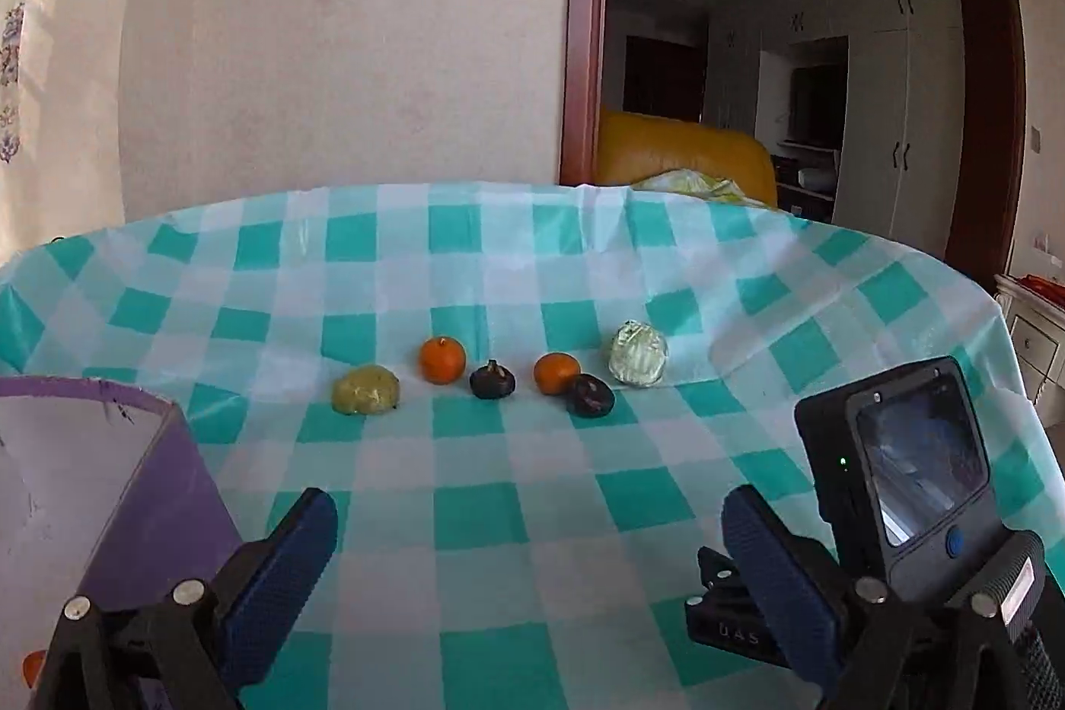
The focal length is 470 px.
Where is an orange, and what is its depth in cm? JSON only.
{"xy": [441, 356], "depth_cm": 41.7}
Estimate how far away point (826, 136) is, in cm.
226.7
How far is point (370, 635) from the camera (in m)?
0.203
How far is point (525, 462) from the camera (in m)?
0.338
